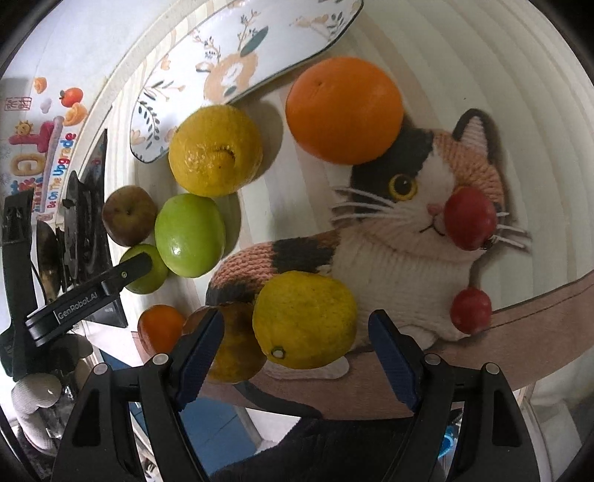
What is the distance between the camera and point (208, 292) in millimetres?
195

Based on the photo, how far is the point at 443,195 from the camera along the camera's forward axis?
0.11 metres

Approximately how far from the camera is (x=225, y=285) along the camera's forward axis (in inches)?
7.27

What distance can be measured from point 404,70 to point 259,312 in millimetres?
177

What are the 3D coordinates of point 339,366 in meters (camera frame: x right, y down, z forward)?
(0.032, 0.083, 0.149)

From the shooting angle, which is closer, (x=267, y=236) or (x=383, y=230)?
(x=383, y=230)

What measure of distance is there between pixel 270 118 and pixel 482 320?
0.19 meters

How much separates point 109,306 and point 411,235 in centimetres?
49.6

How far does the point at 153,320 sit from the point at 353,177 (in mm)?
212

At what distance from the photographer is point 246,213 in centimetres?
16.7

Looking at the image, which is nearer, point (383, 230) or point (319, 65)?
point (319, 65)

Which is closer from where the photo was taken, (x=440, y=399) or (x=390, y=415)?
(x=440, y=399)

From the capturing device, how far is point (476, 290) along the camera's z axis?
0.321 ft

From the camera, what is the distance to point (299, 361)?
0.10 m

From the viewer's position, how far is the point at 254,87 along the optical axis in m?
0.12

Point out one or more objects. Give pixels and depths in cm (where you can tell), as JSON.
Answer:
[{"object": "brownish fruit", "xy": [234, 347], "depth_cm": 13.1}, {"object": "pink cloth hem", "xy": [537, 308]}, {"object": "yellow lemon", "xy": [303, 318], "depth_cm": 10.0}, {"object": "cat mat", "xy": [407, 237], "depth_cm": 12.2}]

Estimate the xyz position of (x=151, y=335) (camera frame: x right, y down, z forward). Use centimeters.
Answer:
(-13.7, 8.0, 17.7)

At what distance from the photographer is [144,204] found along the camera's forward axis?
0.19 metres
